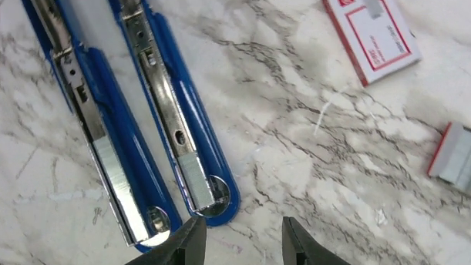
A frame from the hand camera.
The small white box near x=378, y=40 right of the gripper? Yep
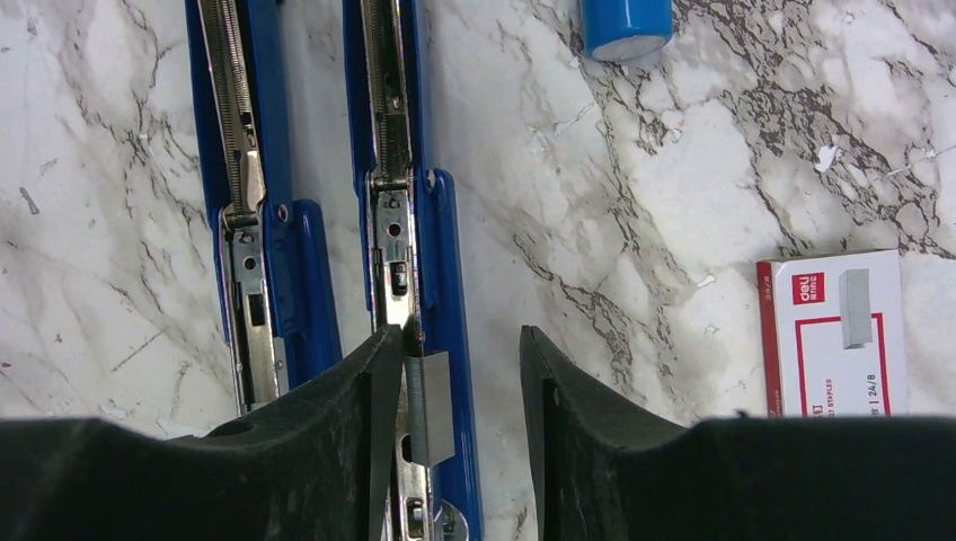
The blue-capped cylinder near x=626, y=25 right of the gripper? Yep
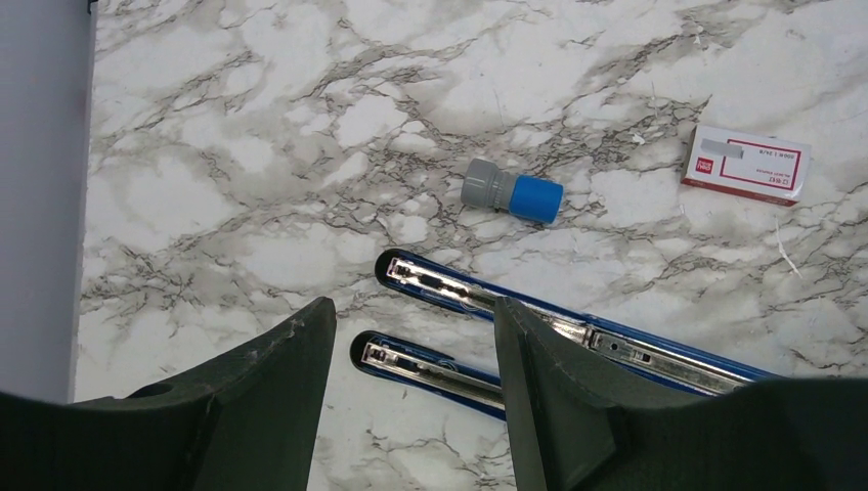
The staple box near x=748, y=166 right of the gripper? Yep
